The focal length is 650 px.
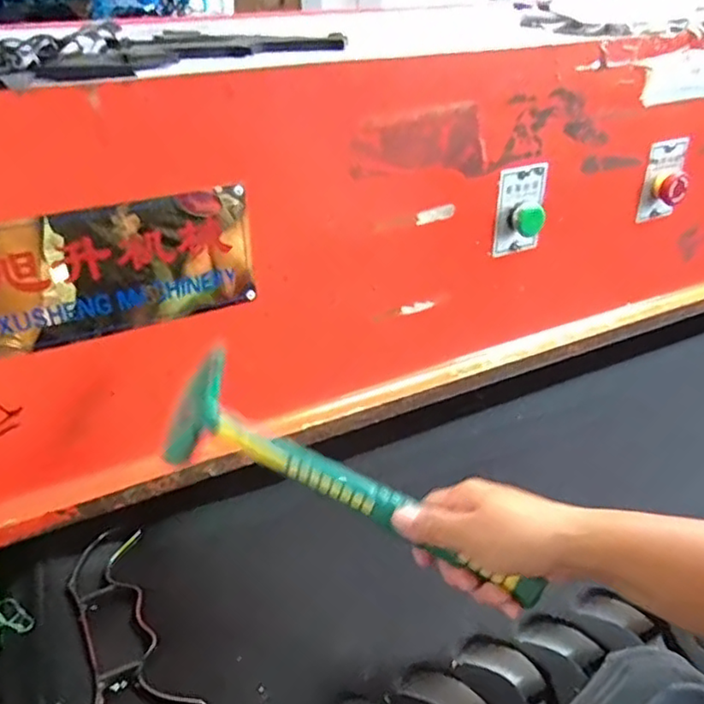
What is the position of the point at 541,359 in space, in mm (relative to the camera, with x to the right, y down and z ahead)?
(225, 10, 762)

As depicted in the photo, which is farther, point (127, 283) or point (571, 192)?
point (571, 192)

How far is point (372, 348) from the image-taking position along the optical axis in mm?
689

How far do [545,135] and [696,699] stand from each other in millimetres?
515

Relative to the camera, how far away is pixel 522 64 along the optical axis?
0.606 m

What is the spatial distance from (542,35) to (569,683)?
0.683m

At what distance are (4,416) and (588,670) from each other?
536 mm

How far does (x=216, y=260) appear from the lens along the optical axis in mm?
547

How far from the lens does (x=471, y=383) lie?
0.744 metres

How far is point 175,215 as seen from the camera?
513 mm

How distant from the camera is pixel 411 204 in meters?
0.623

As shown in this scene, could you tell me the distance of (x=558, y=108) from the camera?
0.647 meters

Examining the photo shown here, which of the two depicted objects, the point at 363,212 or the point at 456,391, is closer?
the point at 363,212

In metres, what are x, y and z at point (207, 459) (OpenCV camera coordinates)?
(-0.138, 0.104, 0.615)

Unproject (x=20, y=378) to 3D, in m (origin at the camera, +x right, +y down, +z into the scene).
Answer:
(-0.263, 0.022, 0.515)

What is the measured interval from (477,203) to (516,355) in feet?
0.620

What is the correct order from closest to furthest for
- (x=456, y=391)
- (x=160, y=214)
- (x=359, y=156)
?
(x=160, y=214) → (x=359, y=156) → (x=456, y=391)

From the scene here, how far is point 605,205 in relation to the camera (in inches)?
30.04

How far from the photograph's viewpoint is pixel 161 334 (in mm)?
552

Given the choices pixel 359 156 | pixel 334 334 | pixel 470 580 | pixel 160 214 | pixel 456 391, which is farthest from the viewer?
pixel 456 391

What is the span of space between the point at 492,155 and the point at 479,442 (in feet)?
1.054

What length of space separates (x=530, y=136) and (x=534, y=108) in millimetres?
28

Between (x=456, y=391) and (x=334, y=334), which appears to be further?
(x=456, y=391)
